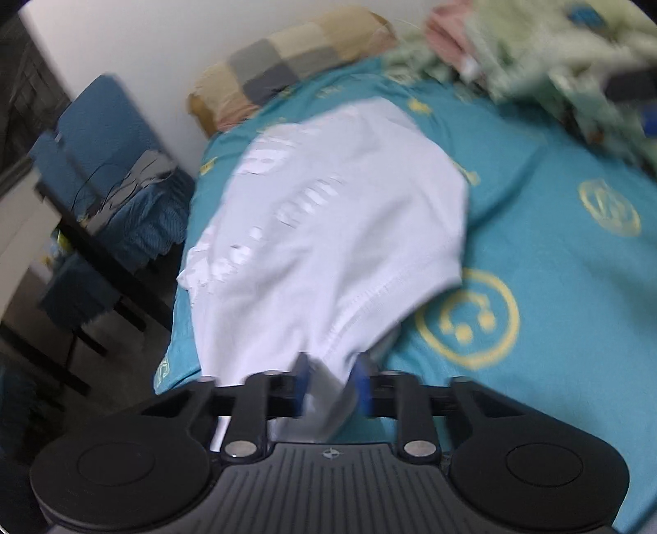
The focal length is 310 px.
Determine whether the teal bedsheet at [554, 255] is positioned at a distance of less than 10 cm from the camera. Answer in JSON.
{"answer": false}
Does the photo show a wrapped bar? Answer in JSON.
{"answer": false}
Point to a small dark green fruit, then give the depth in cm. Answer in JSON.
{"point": null, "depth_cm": null}
